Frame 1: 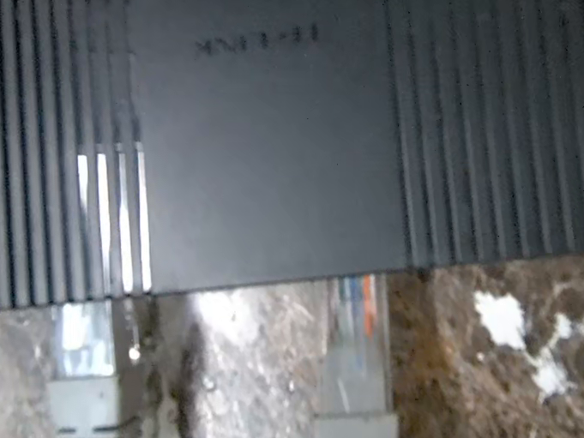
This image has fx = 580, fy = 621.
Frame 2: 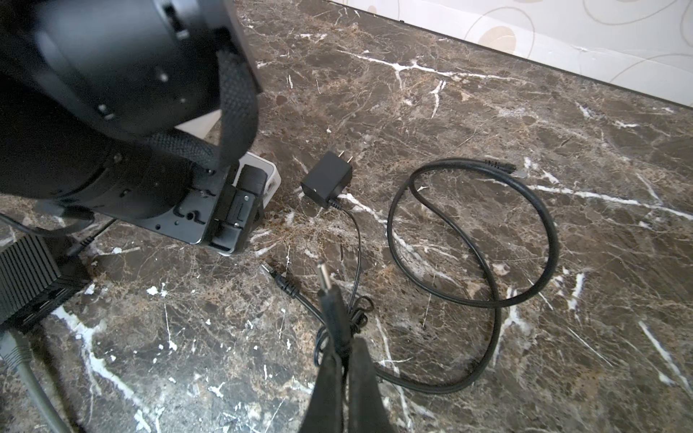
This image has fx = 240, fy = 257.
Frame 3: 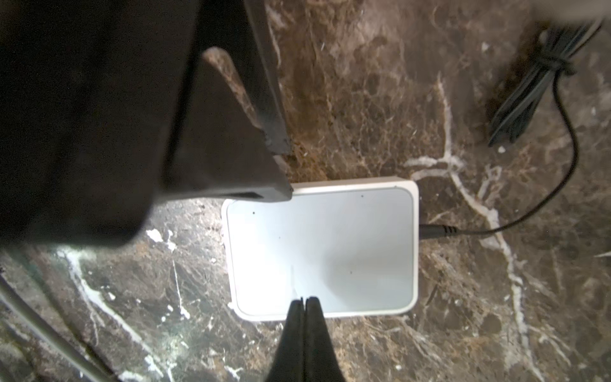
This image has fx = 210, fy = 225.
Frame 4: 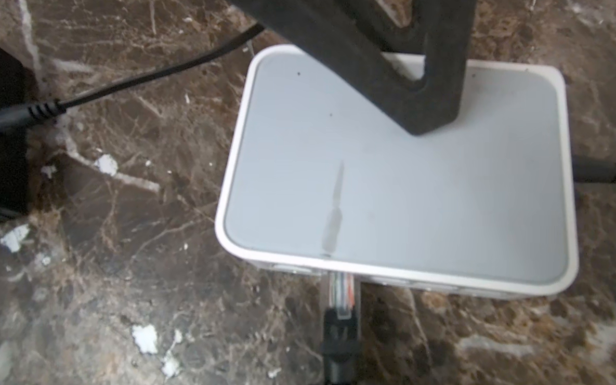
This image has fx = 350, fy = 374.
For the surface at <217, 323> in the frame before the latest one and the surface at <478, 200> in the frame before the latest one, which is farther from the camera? the surface at <217, 323> in the frame before the latest one
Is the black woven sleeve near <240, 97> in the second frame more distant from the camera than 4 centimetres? yes
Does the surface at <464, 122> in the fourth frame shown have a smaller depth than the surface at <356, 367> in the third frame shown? yes
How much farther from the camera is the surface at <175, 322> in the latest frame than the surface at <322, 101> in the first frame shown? 3.8 centimetres
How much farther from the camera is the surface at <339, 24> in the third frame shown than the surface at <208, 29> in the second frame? 3.8 centimetres
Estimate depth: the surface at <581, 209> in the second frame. 26.8 centimetres
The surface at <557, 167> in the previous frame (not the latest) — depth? 12.8 centimetres
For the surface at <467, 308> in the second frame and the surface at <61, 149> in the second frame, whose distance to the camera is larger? the surface at <467, 308> in the second frame
